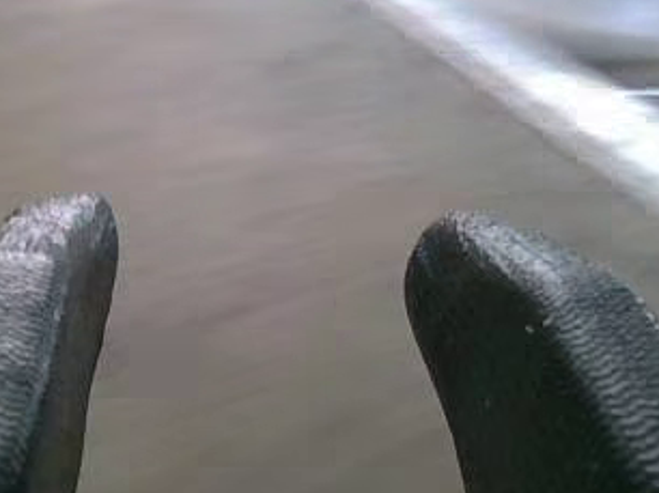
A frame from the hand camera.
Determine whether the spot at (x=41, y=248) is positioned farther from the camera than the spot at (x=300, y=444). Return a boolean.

false

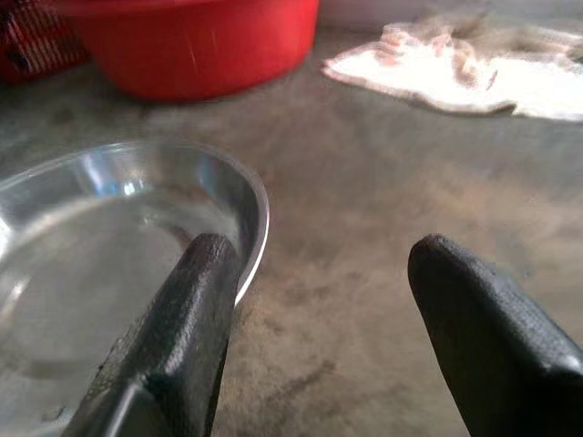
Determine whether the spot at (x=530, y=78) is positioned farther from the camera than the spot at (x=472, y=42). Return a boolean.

false

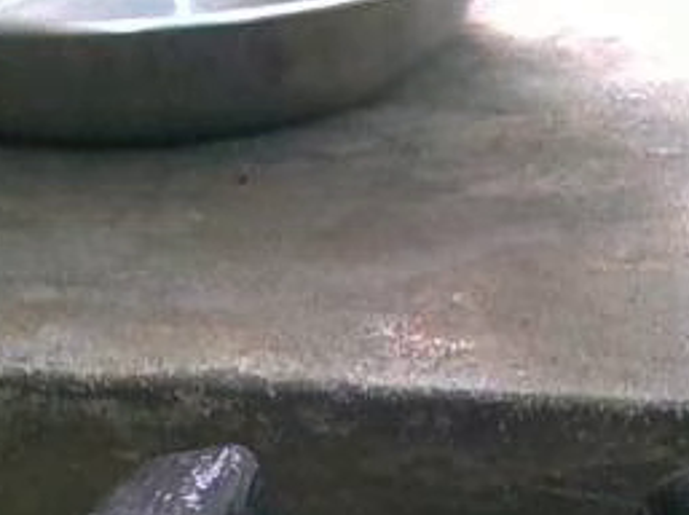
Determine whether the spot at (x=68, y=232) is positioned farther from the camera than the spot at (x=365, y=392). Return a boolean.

true

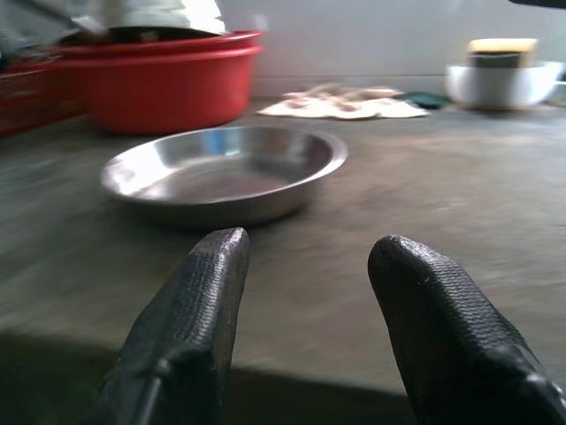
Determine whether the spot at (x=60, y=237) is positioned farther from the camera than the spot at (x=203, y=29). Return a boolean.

false

